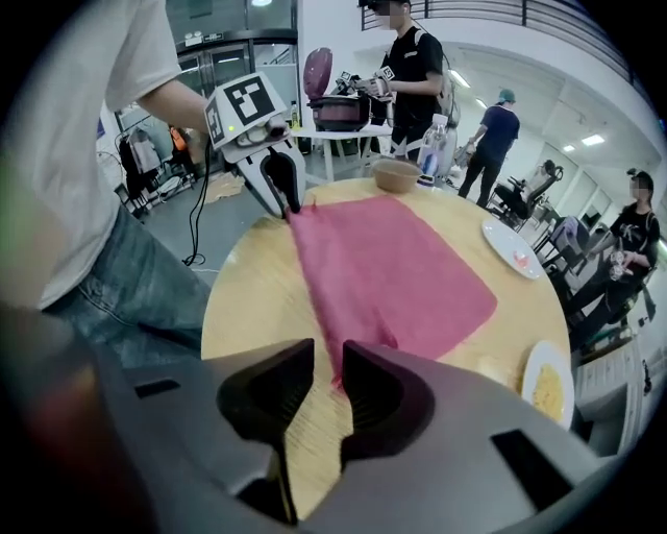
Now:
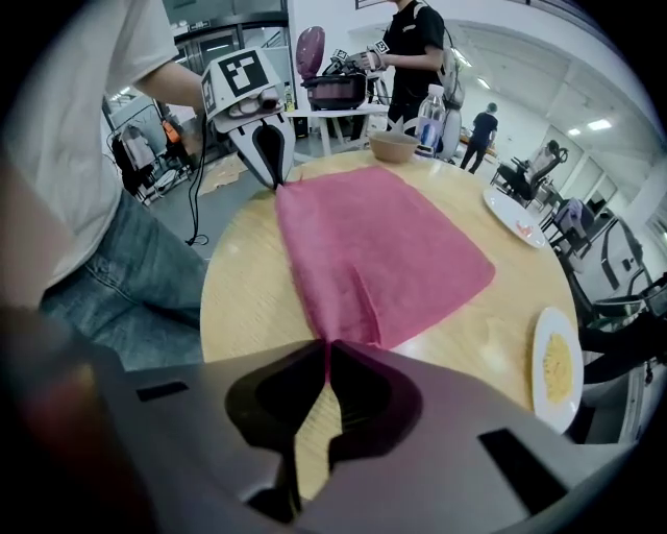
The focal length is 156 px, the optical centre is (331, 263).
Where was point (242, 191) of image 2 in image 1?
[244, 204]
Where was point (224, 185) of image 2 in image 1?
[227, 197]
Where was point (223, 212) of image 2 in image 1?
[224, 224]
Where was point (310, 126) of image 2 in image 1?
[313, 144]
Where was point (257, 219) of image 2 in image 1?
[265, 246]
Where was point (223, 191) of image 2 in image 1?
[225, 204]
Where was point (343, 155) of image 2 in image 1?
[349, 182]
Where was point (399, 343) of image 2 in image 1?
hidden
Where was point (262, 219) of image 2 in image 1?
[269, 247]
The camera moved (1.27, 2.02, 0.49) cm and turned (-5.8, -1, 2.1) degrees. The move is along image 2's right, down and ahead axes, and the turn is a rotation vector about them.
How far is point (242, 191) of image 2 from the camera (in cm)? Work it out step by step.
In image 1: (244, 204)
Lens distortion: too large to triangulate
Estimated depth ≈ 163.0 cm
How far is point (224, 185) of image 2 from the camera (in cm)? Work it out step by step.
In image 1: (227, 197)
Lens distortion: too large to triangulate
Estimated depth ≈ 178.9 cm
